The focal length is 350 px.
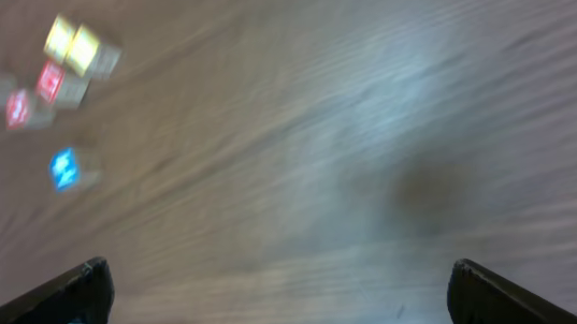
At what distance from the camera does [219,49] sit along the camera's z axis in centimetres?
30.8

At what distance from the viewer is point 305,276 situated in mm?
298

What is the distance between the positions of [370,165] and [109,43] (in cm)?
27.9

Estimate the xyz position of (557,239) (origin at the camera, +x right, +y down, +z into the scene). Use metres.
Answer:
(0.182, 0.052, 0.241)

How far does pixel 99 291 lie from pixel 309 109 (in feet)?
0.730

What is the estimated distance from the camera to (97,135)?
0.358 m

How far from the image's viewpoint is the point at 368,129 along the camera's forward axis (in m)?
0.274

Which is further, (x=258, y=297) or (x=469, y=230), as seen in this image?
(x=258, y=297)

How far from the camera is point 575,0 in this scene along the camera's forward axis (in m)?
0.227

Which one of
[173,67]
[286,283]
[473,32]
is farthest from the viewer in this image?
[173,67]

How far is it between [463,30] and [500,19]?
0.077 feet

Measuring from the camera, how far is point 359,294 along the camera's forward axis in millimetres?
285

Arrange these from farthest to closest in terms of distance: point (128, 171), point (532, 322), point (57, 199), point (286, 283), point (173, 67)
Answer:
point (57, 199) > point (128, 171) > point (173, 67) > point (286, 283) > point (532, 322)

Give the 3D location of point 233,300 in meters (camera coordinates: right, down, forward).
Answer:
(-0.050, 0.127, 0.321)

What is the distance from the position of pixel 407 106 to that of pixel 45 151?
15.14 inches

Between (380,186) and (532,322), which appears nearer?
(532,322)

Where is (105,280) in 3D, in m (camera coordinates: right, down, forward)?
(-0.048, 0.031, 0.092)

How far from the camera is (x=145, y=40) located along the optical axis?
0.332 metres

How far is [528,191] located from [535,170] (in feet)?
0.051

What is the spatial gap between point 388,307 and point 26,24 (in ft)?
1.564

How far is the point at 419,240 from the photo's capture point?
26.8 cm

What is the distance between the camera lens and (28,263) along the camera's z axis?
40.3 cm

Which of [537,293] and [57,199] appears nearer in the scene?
[537,293]
